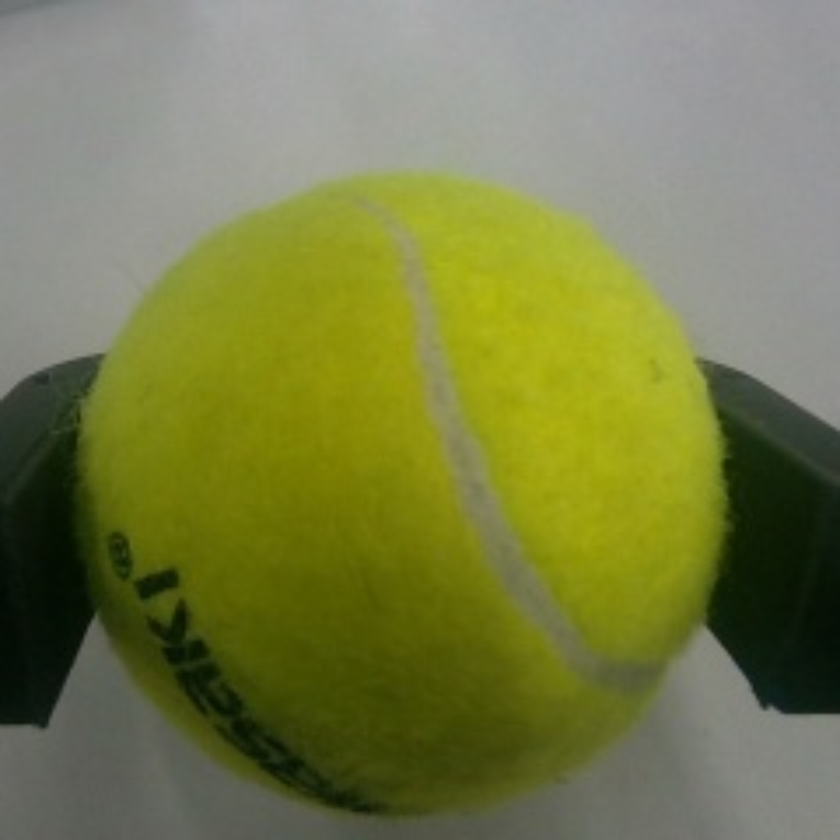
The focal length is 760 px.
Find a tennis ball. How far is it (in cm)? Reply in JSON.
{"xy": [404, 509], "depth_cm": 6.0}
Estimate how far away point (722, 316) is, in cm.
12.4
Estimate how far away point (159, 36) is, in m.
0.135
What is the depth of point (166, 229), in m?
0.129
